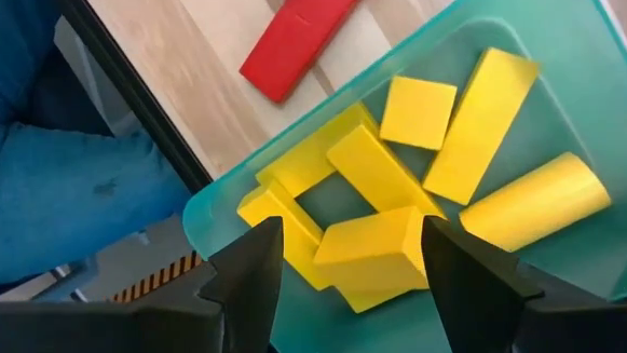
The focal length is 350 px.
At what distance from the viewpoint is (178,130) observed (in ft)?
0.776

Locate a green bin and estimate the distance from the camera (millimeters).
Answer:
(507, 41), 167 millimeters

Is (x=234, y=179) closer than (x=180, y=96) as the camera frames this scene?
Yes

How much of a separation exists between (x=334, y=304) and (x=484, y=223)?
115 millimetres

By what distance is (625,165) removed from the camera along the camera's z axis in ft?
0.558

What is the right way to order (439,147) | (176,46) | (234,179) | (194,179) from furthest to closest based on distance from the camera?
(194,179)
(176,46)
(234,179)
(439,147)

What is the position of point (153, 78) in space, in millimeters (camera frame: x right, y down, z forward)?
(-104, -64, 228)

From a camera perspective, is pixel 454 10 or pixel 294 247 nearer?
pixel 454 10

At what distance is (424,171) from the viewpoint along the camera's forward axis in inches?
7.46

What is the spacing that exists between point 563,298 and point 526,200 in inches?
4.90

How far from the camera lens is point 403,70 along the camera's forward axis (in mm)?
184

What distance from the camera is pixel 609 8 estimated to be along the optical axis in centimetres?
15.2

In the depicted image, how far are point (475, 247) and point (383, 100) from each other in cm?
12.4

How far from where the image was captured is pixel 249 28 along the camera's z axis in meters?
0.200

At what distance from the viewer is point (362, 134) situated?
0.171m

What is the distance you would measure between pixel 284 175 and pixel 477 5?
0.132 metres

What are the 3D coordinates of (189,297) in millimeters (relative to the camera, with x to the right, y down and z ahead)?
(-21, 21, 61)

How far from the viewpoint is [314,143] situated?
7.44 inches
